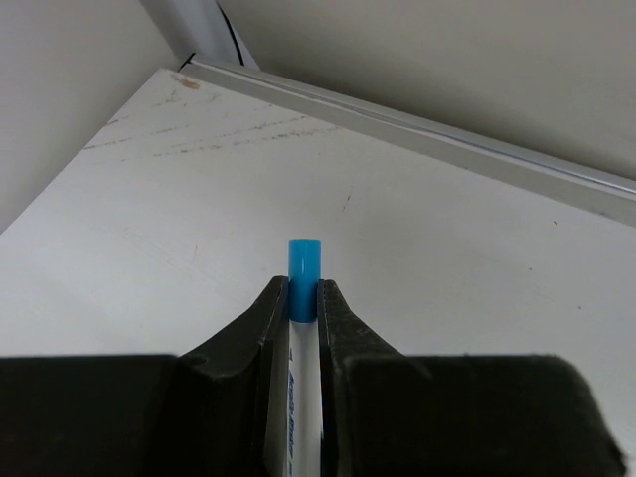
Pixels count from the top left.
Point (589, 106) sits 10 in from the camera.
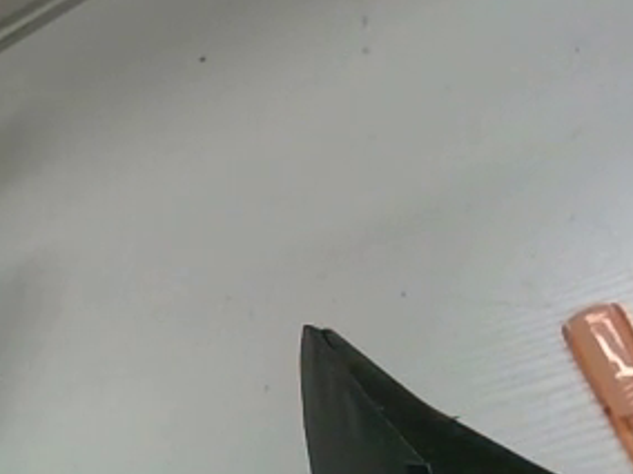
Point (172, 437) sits 19 in from the camera.
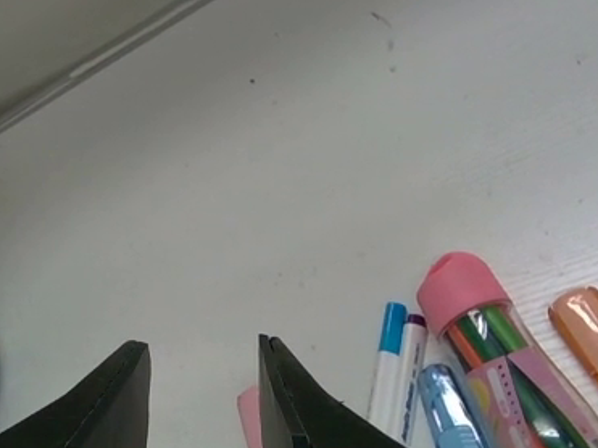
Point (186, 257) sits 19 in from the camera.
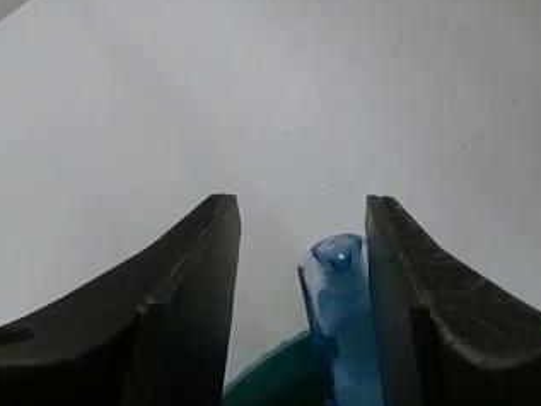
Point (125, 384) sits 3 in from the camera.
